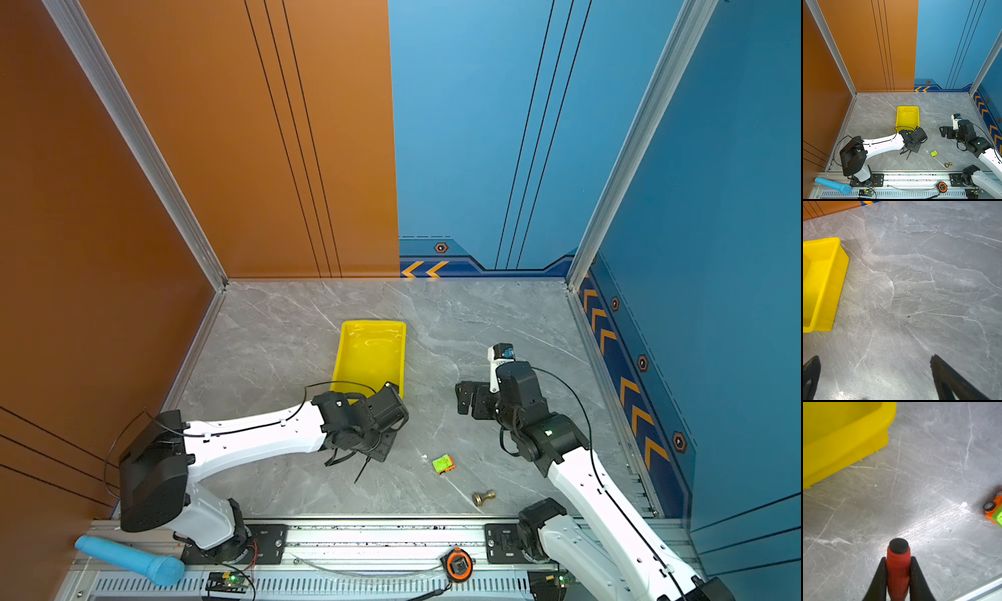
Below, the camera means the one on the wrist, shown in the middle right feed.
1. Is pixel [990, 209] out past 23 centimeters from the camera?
Yes.
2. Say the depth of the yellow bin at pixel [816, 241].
27.5 centimeters.
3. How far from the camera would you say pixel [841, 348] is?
25.0 centimeters.
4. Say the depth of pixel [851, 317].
27.4 centimeters.
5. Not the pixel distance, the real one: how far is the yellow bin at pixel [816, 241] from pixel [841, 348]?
29.4 centimeters.
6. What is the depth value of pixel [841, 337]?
25.9 centimeters.
